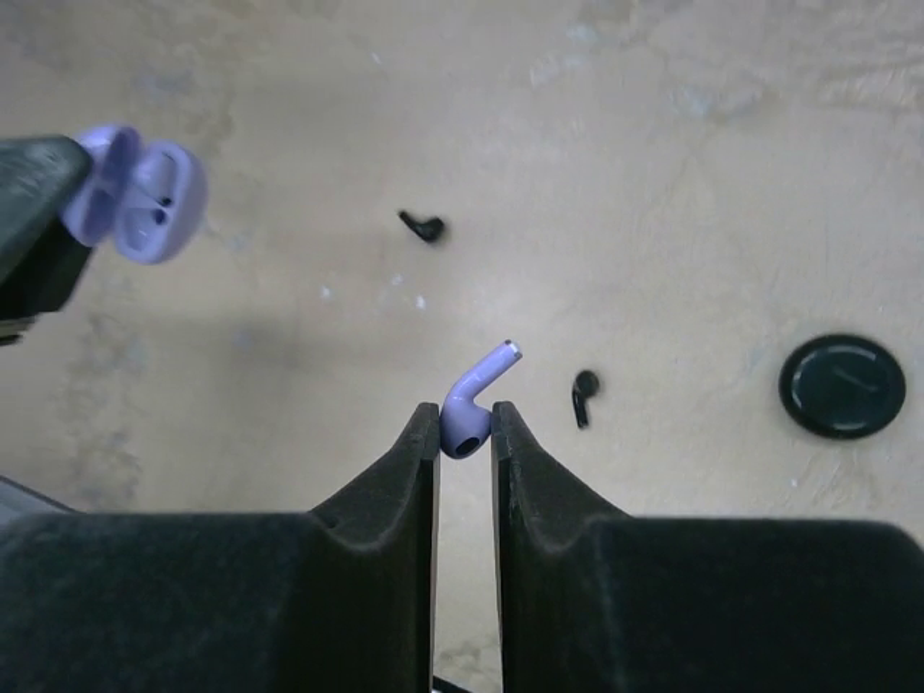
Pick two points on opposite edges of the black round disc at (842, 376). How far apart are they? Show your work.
True size ≈ 4.7 cm
Opposite edges: (842, 334), (842, 439)
Size in pixels = 439 - 334 = 105 px
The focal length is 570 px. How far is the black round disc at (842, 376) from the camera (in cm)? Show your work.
Distance = focal length × true size / size in pixels = 570 × 4.7 / 105 = 25.5 cm
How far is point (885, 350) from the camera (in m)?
0.245
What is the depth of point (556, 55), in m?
0.312
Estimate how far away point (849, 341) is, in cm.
24.9
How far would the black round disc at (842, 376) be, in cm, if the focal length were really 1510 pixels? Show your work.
Distance = focal length × true size / size in pixels = 1510 × 4.7 / 105 = 67.6 cm
